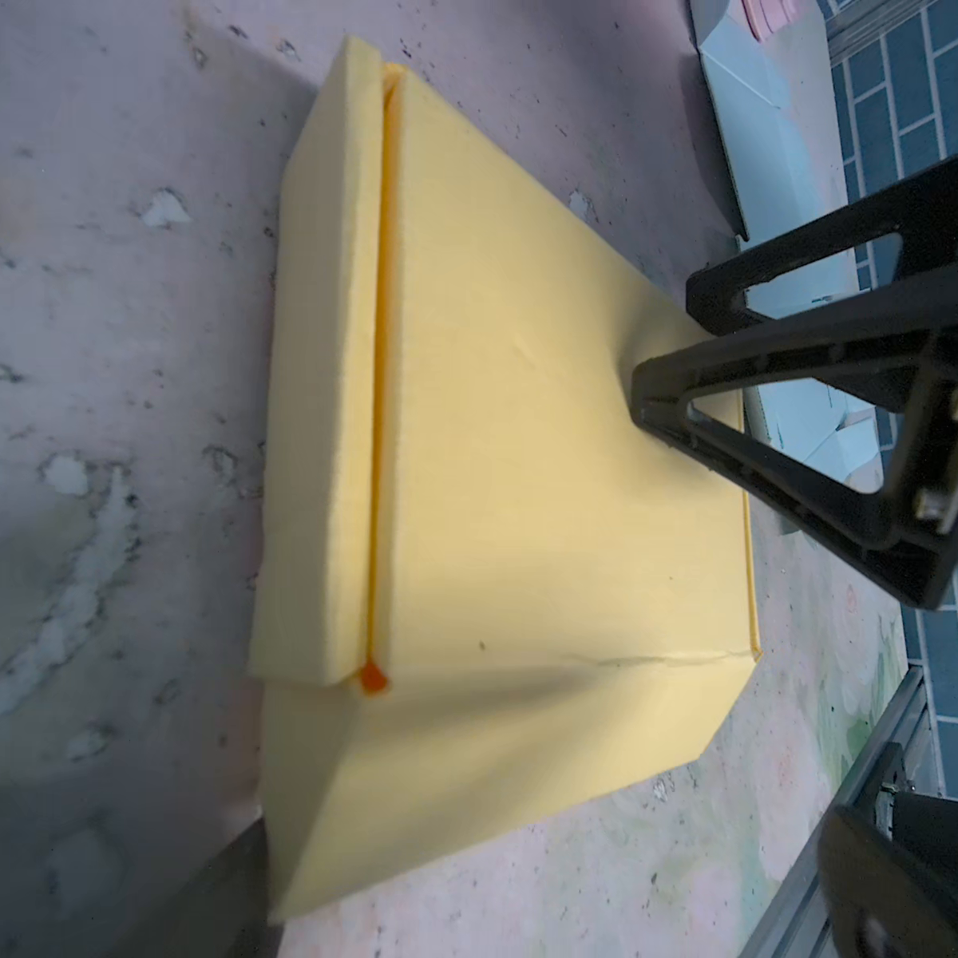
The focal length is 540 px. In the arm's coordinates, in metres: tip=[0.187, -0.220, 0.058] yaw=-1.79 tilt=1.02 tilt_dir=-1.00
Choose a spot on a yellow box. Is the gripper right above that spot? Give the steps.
Yellow box: pixel (505, 633)
Spot straight below the gripper: (483, 815)
Gap right in the picture: about -0.008 m (measured parallel to the ground, though from here the point appears right of the landing spot)
Gap up in the picture: about 0.032 m
Picture right, in the arm's axes = (cos(yaw), sin(yaw)) = (cos(-1.79), sin(-1.79)) = (-0.217, -0.976)
Picture up, in the arm's axes = (-sin(yaw), cos(yaw)) = (0.976, -0.217)
Move = gap right * picture right + gap up * picture up = -0.008 * (-0.217, -0.976) + 0.032 * (0.976, -0.217) = (0.033, 0.001) m
Goal = tip + move = (0.187, -0.220) + (0.033, 0.001) = (0.220, -0.219) m
Length of the move = sqrt(0.033^2 + 0.001^2) = 0.033 m
Lined up (within 0.02 m)? 0.033 >= 0.02, so no
